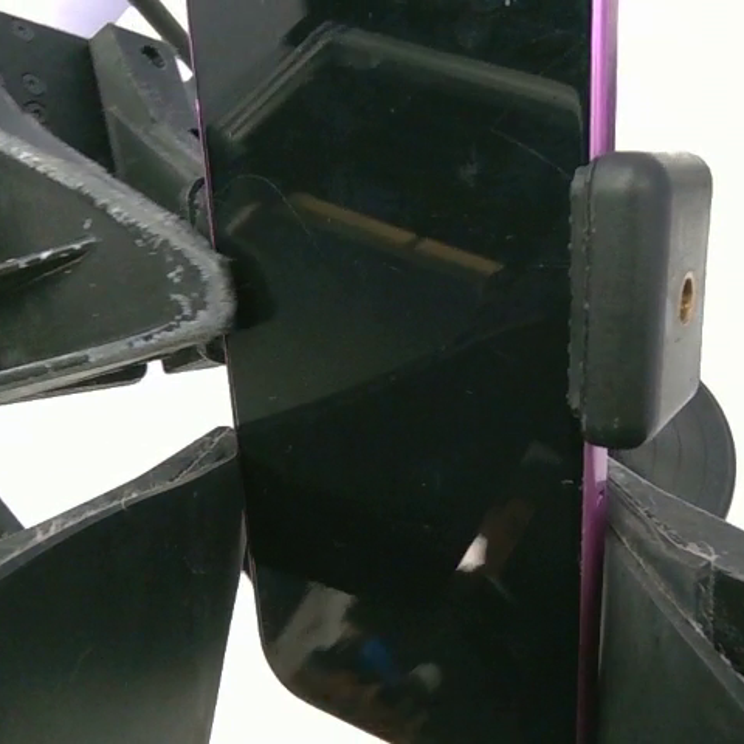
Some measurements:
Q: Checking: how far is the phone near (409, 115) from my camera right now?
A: 9.1 cm
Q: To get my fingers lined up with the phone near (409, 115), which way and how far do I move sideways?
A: right 0.2 cm
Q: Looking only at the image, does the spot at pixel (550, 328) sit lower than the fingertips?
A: no
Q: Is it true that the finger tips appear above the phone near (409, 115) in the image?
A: no
